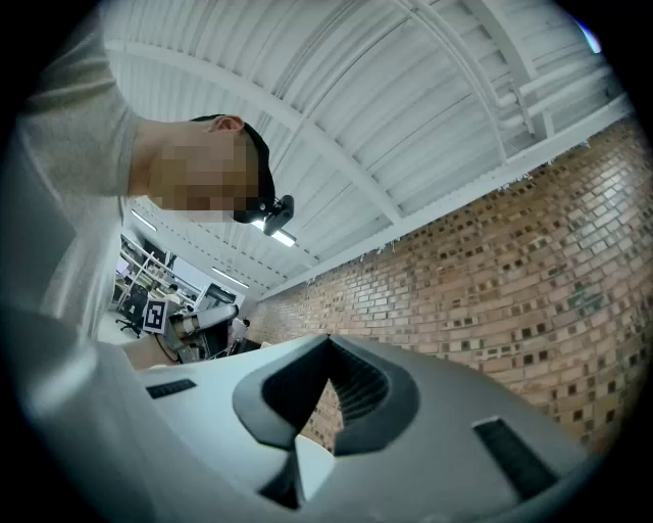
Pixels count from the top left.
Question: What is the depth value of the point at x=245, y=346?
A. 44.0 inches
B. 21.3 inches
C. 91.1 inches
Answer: C

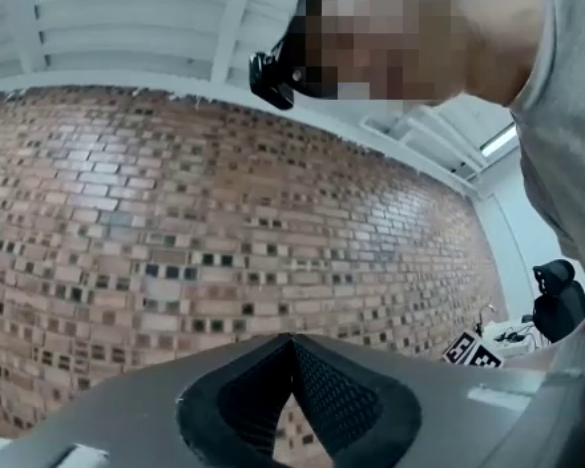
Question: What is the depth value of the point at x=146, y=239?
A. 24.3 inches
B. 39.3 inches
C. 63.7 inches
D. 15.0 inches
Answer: A

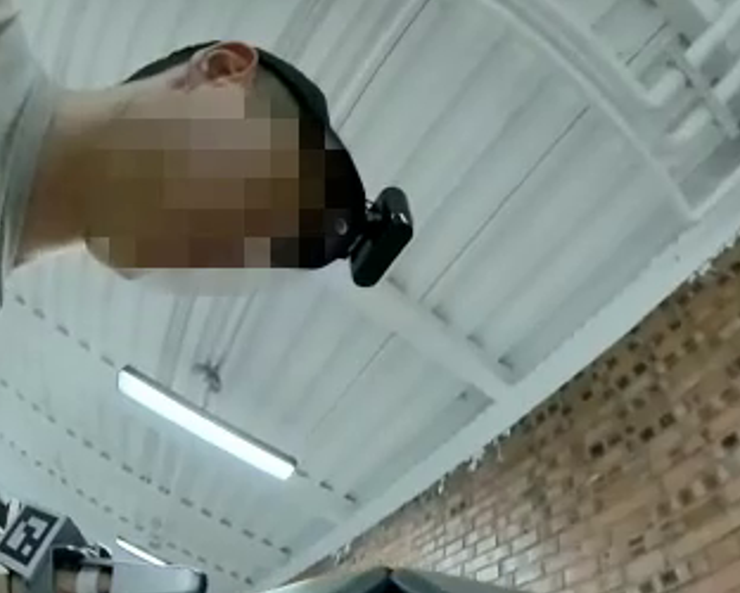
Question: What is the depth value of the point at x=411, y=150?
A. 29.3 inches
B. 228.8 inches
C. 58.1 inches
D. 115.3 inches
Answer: C

